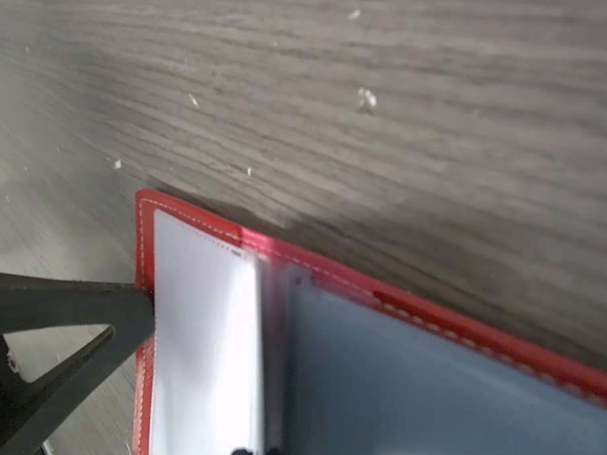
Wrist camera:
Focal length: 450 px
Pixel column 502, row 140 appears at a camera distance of 7.1 cm.
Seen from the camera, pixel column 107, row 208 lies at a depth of 18.2 cm.
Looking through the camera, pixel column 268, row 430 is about 11.7 cm away.
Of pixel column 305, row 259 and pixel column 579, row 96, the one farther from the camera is pixel column 305, row 259.
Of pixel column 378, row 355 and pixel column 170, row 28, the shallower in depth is pixel column 378, row 355.
